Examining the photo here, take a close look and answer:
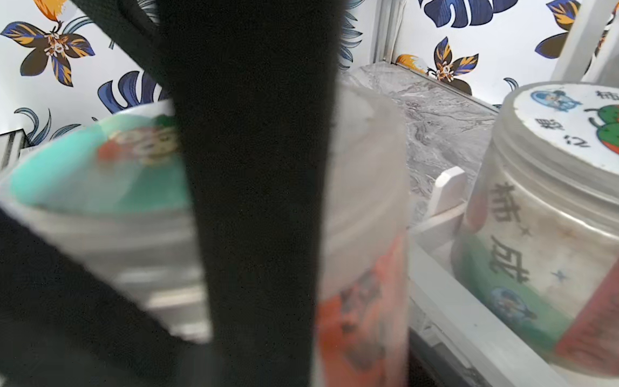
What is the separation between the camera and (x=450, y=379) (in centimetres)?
8.5

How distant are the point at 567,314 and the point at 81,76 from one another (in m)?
0.617

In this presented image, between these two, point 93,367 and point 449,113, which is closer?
point 93,367

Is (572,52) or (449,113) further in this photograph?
(449,113)

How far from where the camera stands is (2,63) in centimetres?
43.6

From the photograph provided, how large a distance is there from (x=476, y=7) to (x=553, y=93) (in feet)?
1.785

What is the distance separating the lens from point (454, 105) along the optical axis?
651mm

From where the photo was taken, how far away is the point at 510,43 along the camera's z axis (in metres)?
0.622

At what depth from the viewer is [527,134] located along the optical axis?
0.156 m

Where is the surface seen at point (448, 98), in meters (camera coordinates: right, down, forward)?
(0.232, -0.157, 0.668)

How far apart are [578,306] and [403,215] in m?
0.136

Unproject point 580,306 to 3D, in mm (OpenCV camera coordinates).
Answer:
(100, 38, 169)

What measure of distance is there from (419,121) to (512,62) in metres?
0.177

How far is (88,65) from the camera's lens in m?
0.509

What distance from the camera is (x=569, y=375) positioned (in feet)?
0.608

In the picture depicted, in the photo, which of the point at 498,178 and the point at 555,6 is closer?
the point at 498,178

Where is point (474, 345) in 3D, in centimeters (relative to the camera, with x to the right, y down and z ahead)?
(6.6, 5.7, 17.8)

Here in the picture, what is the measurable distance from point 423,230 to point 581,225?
0.080 meters

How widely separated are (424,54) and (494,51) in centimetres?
13.3

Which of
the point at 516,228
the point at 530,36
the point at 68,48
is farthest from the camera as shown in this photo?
the point at 530,36

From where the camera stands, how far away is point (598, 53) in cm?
23.5

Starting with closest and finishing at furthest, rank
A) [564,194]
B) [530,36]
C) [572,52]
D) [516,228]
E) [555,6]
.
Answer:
[564,194], [516,228], [572,52], [555,6], [530,36]

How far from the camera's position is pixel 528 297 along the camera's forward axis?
18.0 centimetres
